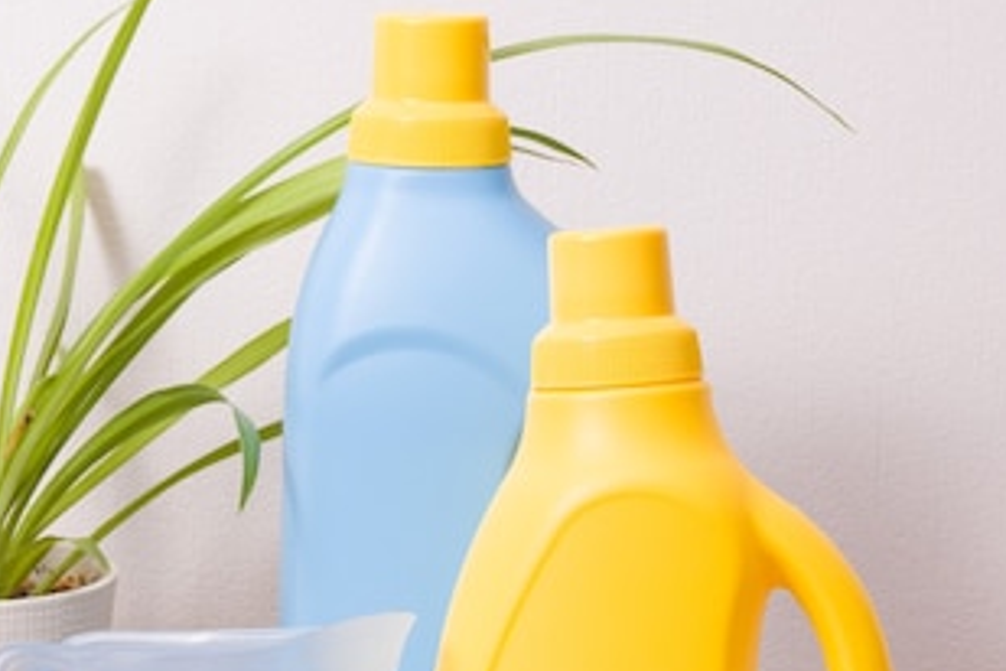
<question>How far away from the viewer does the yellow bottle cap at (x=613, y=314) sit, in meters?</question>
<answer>About 1.21 m.</answer>
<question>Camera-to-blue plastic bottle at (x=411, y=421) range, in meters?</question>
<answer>About 1.26 m.</answer>
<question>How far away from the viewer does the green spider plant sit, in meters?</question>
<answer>About 1.44 m.</answer>
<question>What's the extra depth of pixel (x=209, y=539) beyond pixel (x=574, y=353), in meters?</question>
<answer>About 0.33 m.</answer>
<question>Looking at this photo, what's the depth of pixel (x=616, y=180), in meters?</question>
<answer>About 1.51 m.</answer>
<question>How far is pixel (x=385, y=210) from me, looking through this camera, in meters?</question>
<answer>About 1.26 m.</answer>
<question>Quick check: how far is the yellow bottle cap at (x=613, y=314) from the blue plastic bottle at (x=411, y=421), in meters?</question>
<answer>About 0.08 m.</answer>
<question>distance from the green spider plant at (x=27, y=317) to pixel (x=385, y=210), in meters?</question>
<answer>About 0.21 m.</answer>
